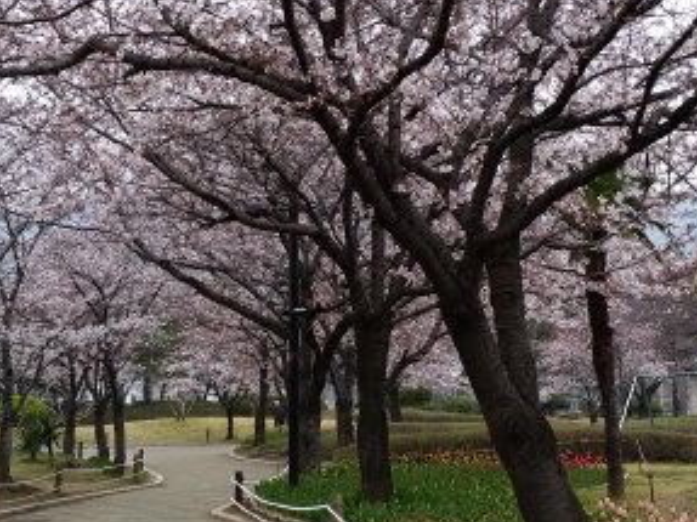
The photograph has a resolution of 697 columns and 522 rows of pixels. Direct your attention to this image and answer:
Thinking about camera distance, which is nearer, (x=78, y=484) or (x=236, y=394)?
(x=78, y=484)

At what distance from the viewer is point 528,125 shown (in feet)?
25.8

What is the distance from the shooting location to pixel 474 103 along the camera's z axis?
11.8 metres

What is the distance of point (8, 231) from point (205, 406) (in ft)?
153

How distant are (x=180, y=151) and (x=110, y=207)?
141 inches

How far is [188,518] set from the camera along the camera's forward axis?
20.1 meters

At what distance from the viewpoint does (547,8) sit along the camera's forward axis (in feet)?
34.8

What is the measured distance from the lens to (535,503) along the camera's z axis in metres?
8.11

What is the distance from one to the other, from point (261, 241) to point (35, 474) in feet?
42.5

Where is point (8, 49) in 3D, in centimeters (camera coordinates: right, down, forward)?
(-325, -202, 1171)

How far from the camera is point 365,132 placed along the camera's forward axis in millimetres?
9003

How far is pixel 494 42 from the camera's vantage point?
37.6 ft

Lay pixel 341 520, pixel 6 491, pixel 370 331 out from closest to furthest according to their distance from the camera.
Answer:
1. pixel 341 520
2. pixel 370 331
3. pixel 6 491

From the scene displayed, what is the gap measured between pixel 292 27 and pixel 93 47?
1.39m

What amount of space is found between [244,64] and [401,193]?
1451 mm

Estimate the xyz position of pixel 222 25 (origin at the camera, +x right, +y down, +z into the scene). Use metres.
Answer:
(-1.03, -1.92, 9.94)

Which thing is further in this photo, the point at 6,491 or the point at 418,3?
the point at 6,491

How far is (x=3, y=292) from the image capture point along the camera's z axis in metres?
25.2

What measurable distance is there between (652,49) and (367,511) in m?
5.97

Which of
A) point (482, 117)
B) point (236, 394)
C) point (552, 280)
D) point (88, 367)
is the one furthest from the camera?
point (236, 394)

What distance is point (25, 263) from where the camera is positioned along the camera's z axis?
2598 centimetres

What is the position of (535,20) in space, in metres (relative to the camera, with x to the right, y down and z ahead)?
(1.64, -2.10, 10.62)

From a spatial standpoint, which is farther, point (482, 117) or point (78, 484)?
point (78, 484)
